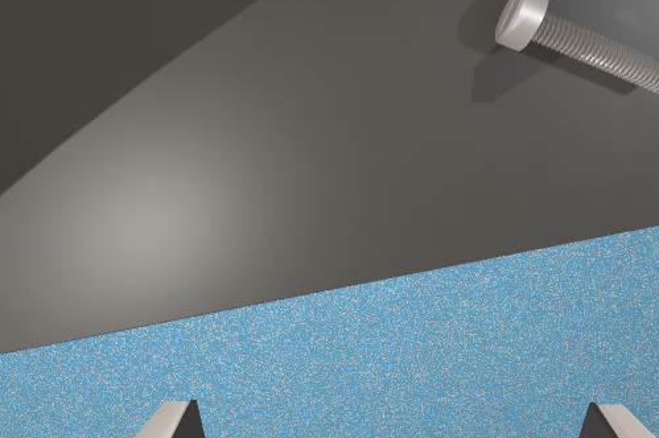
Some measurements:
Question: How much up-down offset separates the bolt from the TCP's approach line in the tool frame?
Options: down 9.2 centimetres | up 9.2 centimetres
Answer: up 9.2 centimetres

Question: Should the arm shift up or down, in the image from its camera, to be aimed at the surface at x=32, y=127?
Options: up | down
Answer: up

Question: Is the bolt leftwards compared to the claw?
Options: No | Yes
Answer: No

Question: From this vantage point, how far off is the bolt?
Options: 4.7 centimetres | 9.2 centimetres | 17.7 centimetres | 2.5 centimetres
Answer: 17.7 centimetres

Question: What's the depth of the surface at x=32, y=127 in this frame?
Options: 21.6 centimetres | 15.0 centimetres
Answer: 21.6 centimetres

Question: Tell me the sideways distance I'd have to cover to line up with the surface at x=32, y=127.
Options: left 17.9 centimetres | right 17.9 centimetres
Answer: left 17.9 centimetres

